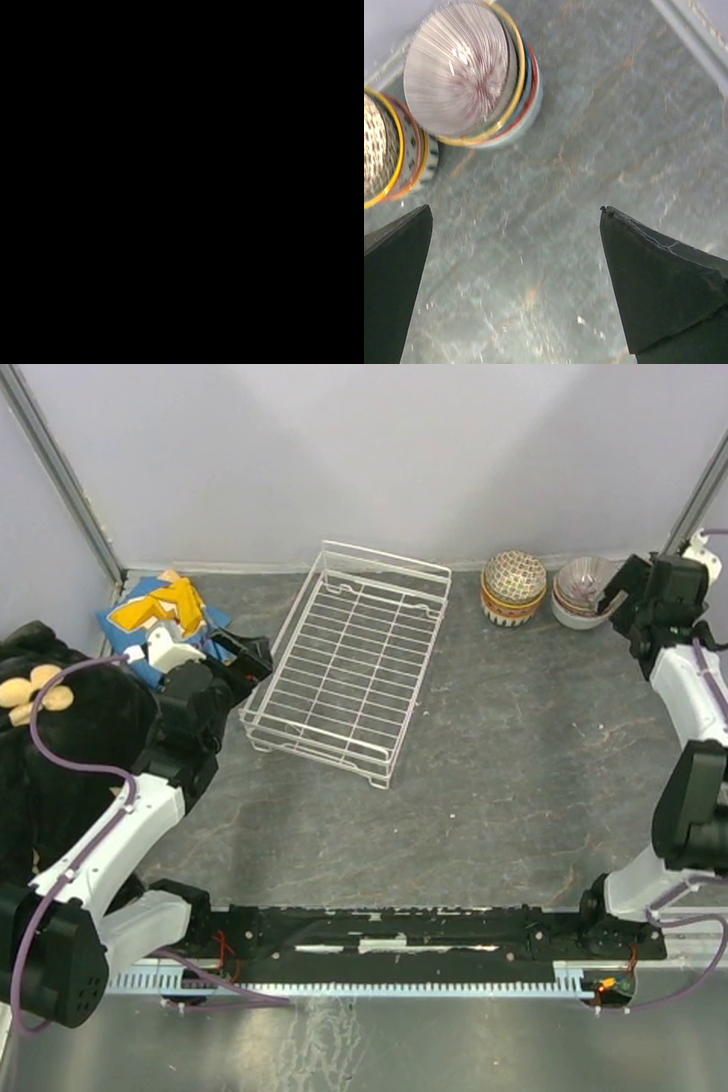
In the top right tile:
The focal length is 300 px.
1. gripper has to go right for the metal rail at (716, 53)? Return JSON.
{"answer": true}
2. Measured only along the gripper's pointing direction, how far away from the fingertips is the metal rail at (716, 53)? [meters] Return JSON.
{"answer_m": 0.197}
